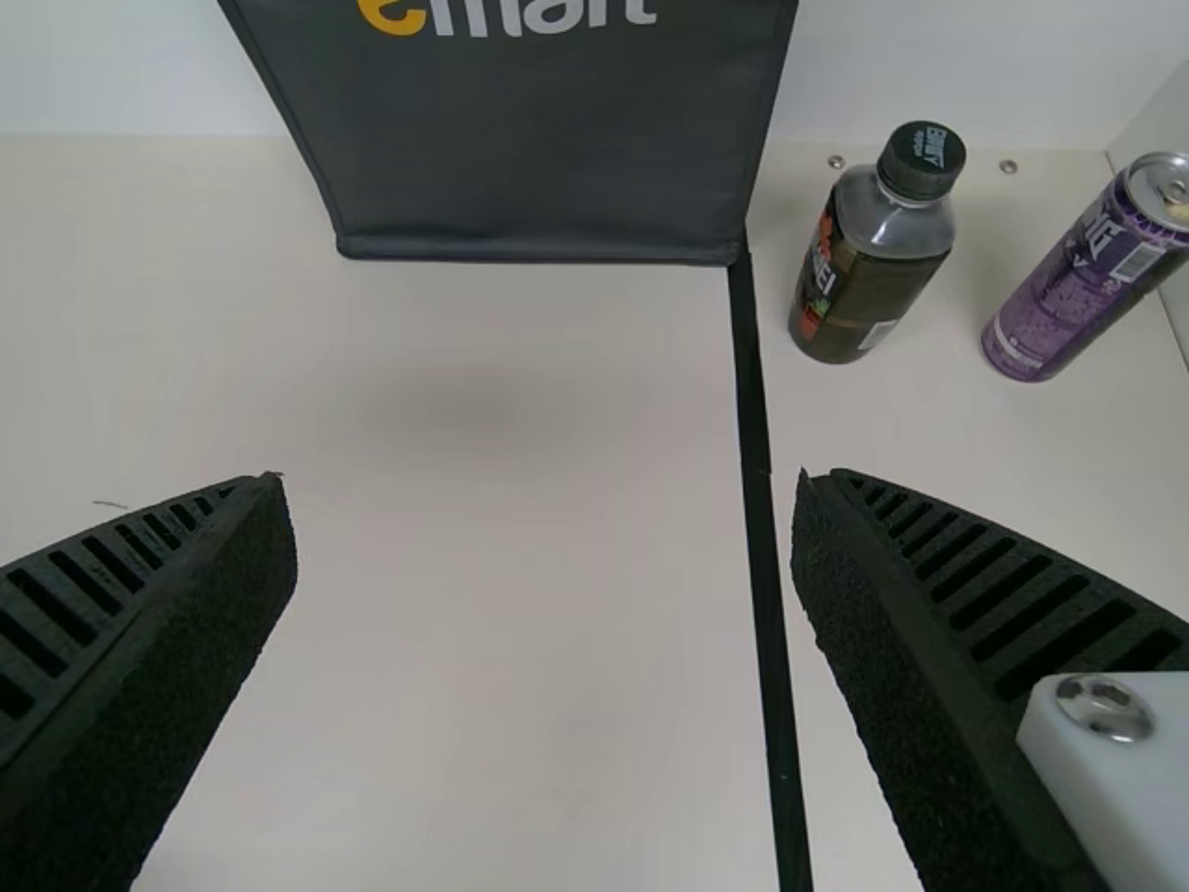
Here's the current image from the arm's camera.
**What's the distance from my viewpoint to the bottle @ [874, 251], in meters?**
0.405 meters

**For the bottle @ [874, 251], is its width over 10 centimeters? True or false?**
false

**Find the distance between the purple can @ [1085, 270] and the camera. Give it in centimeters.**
41.7 centimeters

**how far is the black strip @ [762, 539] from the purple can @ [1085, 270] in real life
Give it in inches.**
9.6 inches

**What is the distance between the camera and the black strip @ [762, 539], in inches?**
18.0 inches

